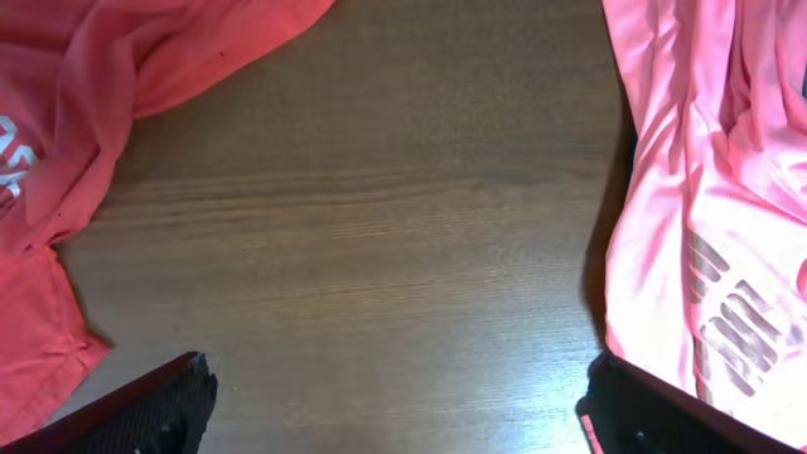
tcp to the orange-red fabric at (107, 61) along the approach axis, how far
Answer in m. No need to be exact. 0.29 meters
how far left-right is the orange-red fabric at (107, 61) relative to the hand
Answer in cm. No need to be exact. 24 centimeters left
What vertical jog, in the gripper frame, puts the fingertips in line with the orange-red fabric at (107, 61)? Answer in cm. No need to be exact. 6 centimeters up
